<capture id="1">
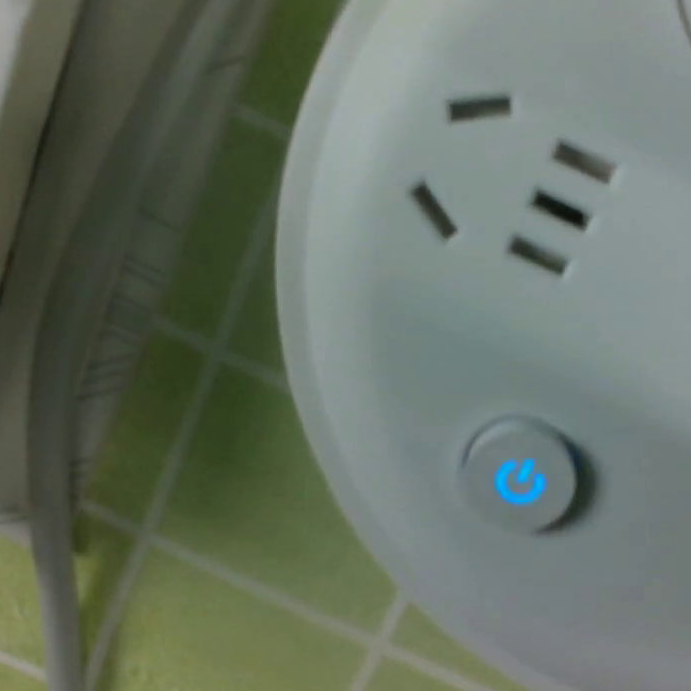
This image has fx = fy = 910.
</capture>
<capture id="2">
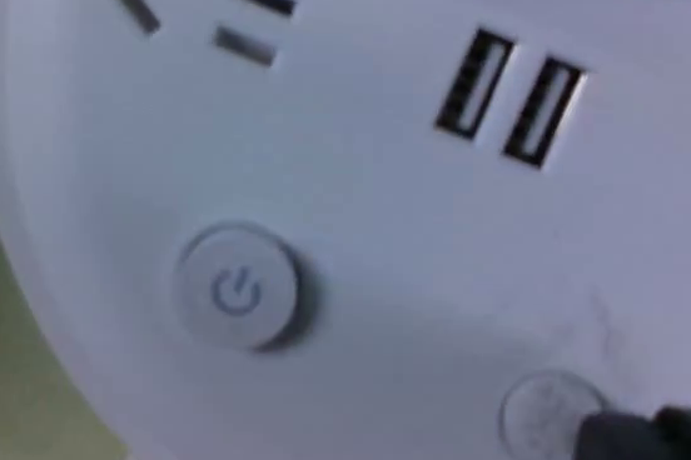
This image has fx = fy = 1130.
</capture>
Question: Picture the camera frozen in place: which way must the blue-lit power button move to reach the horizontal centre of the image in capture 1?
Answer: left

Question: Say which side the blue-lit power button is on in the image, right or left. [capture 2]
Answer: left

